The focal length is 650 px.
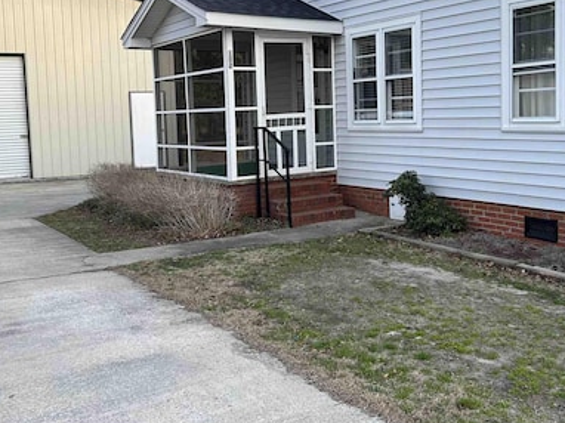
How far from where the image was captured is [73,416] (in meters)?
3.71

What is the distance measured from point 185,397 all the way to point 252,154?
6.46 metres

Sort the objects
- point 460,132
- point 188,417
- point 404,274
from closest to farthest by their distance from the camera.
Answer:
point 188,417 → point 404,274 → point 460,132

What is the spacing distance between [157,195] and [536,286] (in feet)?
17.2

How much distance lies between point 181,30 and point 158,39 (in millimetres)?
1111

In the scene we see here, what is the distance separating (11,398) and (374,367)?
7.11 feet

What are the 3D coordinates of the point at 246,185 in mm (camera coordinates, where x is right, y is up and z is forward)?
(-541, 398, 9873)

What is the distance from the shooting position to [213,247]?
8129mm

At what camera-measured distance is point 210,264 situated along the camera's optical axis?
23.9 ft

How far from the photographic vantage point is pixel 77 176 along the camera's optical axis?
18000 millimetres

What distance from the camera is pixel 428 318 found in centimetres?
514

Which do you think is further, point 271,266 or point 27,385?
point 271,266

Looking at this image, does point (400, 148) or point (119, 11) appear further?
point (119, 11)

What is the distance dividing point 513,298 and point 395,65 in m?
4.64

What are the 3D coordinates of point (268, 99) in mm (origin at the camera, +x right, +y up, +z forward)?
(-235, 1886, 10903)

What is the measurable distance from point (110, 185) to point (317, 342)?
7.10 metres

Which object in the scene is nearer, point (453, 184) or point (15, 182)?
point (453, 184)

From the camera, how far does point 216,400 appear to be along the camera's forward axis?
383cm

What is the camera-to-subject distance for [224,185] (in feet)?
32.3

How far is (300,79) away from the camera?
34.5ft

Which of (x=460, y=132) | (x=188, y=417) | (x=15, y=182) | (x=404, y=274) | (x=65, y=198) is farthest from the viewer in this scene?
(x=15, y=182)

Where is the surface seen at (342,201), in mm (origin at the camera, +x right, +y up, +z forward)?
(965, 159, 10446)

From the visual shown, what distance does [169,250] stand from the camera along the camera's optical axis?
26.4 feet
